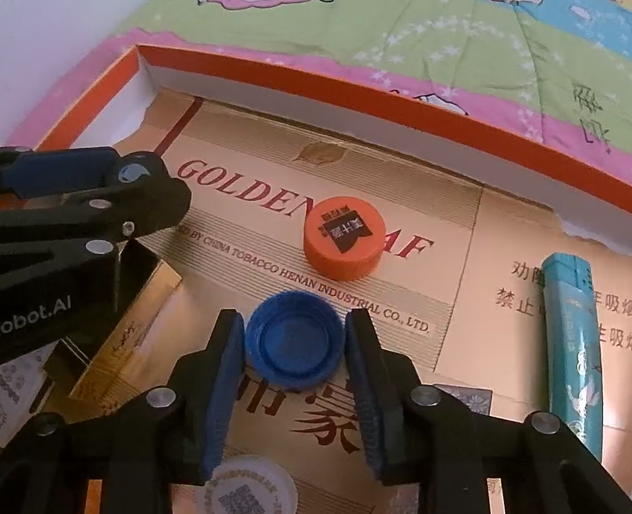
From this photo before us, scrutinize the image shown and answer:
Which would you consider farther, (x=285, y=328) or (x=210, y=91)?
(x=210, y=91)

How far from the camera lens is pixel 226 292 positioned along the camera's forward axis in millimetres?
142

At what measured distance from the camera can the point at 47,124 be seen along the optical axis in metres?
0.196

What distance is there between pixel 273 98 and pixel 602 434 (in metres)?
0.195

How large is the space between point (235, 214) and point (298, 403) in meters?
0.079

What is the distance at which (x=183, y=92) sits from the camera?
19.2 cm

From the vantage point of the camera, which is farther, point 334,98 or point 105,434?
point 334,98

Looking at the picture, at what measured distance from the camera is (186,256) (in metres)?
0.150

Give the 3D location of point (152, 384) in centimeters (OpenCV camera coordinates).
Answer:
(-5.7, 4.7, 12.8)

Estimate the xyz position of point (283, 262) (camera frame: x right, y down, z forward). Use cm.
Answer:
(-1.2, 0.2, 14.8)

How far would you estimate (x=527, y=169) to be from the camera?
0.144 m

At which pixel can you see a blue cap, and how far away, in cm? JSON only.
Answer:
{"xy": [293, 344], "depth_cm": 12.3}

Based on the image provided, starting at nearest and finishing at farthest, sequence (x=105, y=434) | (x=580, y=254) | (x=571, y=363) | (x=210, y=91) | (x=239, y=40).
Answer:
(x=105, y=434) → (x=571, y=363) → (x=580, y=254) → (x=210, y=91) → (x=239, y=40)

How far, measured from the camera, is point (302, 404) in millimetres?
124

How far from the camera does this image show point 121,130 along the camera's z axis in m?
0.185

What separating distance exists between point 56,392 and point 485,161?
194mm

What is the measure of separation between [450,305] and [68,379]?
13.7 centimetres

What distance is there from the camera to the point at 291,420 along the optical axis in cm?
12.2

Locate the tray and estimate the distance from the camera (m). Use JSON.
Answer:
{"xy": [466, 147], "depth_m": 0.150}

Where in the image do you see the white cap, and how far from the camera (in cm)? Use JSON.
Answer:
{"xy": [250, 502], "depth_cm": 10.0}
